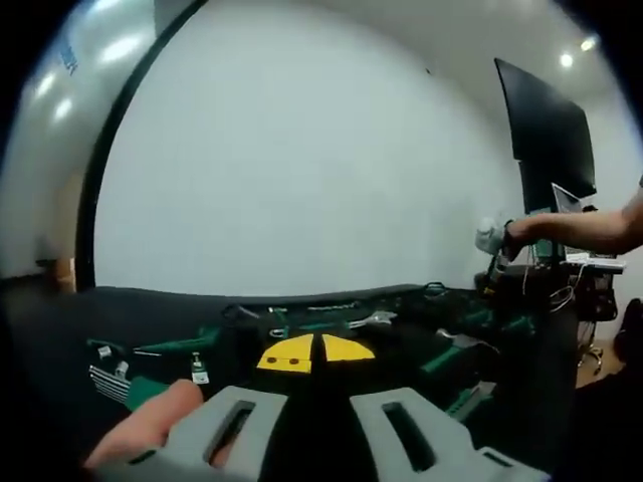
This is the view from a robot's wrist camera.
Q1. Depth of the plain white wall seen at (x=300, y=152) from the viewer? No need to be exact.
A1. About 67 cm

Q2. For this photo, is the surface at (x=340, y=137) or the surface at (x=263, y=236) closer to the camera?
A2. The surface at (x=263, y=236)

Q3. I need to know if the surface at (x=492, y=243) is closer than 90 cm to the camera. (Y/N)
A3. Y

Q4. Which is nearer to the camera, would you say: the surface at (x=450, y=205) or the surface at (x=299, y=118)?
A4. The surface at (x=299, y=118)

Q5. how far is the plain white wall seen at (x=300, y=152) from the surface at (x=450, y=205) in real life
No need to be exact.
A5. About 85 cm

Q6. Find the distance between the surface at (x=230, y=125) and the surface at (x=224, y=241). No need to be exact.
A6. About 37 cm

